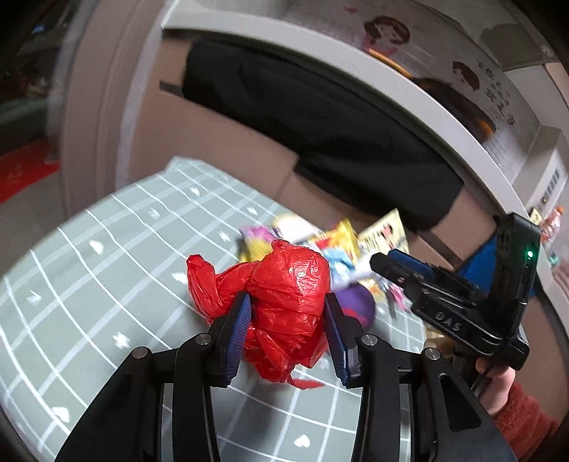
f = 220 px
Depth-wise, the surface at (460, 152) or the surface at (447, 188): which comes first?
surface at (460, 152)
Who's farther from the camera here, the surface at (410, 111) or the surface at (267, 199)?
surface at (267, 199)
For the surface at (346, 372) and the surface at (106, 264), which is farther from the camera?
surface at (106, 264)
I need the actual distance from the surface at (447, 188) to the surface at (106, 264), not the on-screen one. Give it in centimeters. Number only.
53.4
